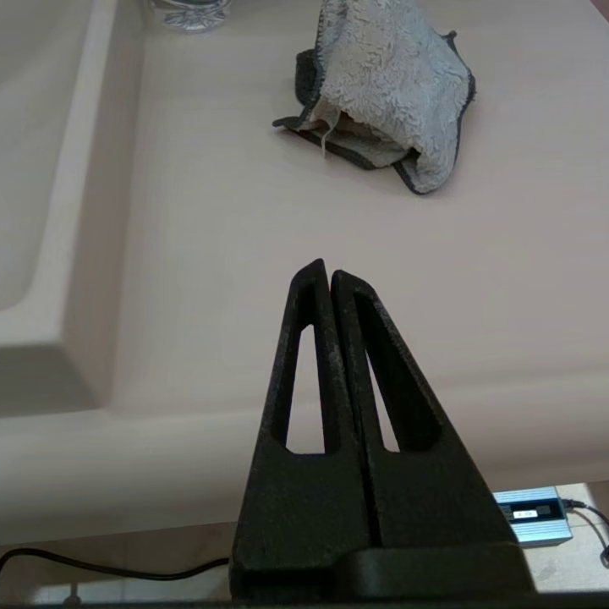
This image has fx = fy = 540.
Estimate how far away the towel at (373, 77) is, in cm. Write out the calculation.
True size ≈ 9.5 cm
Endpoints: (311, 48), (462, 119)
Apparent size = √((462 − 311)² + (119 − 48)²) = 167 px
Distance from the camera = focal length × true size ÷ apparent size = 540 × 9.5 ÷ 167 = 30.7 cm
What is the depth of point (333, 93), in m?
0.288
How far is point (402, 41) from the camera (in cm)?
28.8
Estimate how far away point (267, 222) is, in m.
0.300
